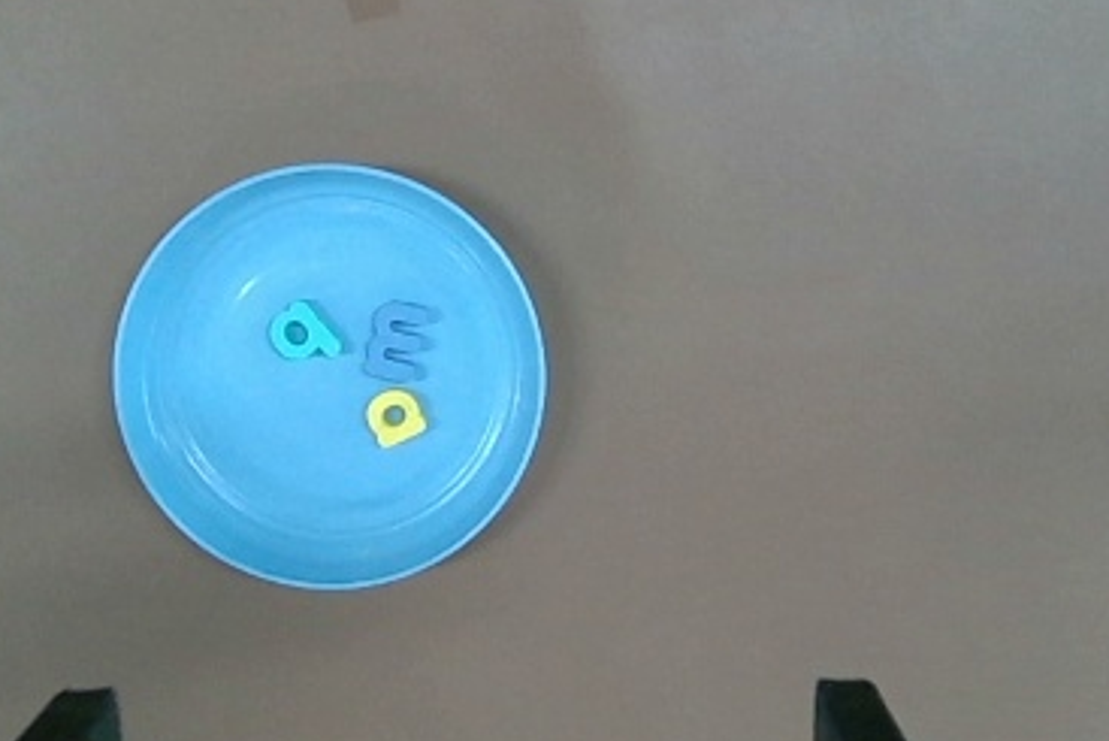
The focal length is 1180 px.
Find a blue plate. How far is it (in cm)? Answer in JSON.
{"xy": [327, 343], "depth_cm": 55.3}
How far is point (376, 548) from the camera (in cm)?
55.6
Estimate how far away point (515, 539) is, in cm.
57.3
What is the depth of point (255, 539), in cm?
55.4
